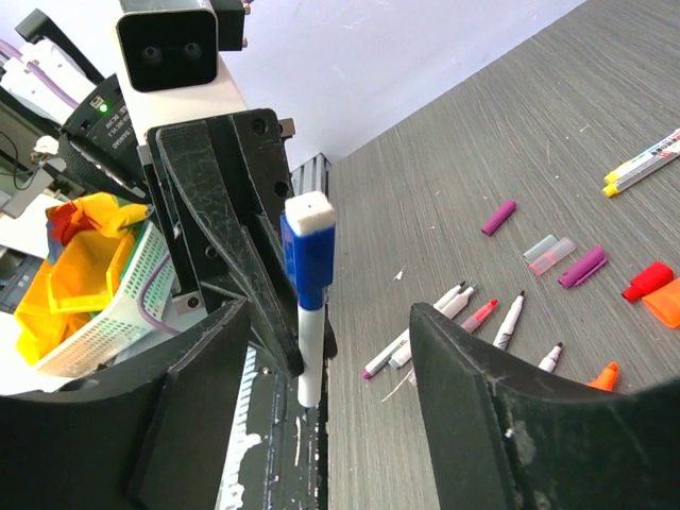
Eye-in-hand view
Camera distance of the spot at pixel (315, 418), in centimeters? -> 42.1 centimeters
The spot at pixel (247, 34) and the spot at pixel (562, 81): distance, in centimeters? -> 45.2 centimeters
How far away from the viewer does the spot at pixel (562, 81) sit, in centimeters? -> 49.1 centimeters
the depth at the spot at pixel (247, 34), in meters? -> 0.637 meters
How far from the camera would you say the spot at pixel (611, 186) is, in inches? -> 14.1 inches
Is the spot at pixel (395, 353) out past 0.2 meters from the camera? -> yes
